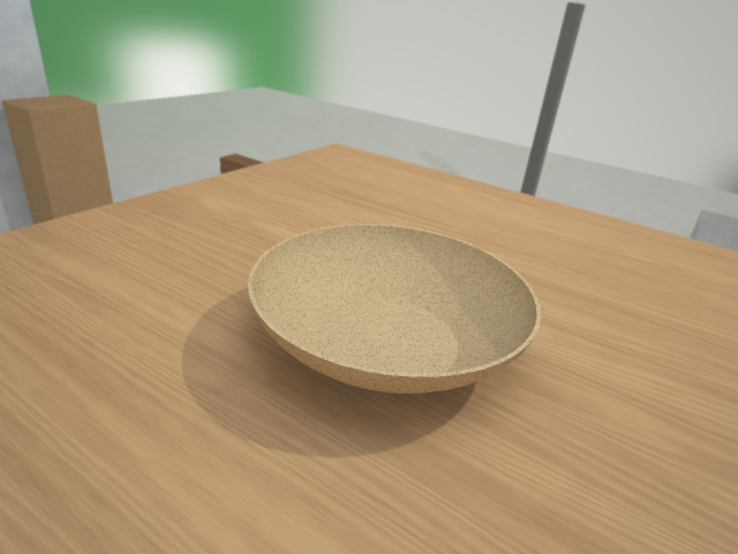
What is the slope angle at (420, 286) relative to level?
~37 deg

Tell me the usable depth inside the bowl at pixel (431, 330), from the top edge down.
~40 mm

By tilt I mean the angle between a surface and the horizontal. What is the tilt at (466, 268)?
~53 deg

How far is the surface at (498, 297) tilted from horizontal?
~50 deg

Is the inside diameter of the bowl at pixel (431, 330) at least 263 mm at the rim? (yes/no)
no

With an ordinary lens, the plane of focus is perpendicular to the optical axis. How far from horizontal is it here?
~61 deg

